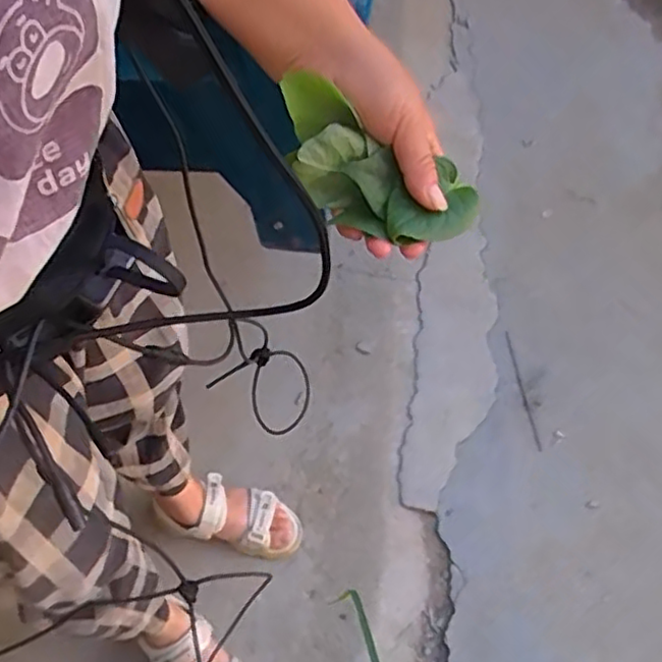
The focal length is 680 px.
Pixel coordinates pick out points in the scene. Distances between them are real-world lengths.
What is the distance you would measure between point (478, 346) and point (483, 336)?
0.080 feet

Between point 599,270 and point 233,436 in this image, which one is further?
point 599,270

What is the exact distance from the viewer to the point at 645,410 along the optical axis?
3.821 ft

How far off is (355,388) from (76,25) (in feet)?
3.284

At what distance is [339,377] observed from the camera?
125.1 cm

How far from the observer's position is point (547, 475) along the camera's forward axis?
1.139 metres

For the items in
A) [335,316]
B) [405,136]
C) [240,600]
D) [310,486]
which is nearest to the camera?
[405,136]

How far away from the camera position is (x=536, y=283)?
4.470ft

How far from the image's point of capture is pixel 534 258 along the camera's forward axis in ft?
4.622

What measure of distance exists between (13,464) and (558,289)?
1076 mm

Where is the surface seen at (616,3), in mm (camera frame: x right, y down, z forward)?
(766, -878, 1820)

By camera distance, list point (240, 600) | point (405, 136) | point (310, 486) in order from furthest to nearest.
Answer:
point (310, 486)
point (240, 600)
point (405, 136)

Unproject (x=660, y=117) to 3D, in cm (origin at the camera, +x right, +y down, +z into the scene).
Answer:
(77.7, -50.3, 160.0)

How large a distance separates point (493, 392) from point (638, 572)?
1.198 ft

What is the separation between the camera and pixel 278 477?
45.50 inches

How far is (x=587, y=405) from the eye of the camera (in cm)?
118.5

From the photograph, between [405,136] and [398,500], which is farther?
[398,500]

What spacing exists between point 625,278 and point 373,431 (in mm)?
593

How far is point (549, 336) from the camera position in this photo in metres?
1.270

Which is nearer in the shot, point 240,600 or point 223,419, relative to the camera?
point 240,600

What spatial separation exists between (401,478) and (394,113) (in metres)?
0.853

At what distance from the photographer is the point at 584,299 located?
131.8cm

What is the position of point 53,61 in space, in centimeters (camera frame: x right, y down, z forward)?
(-11.3, -10.9, 27.5)
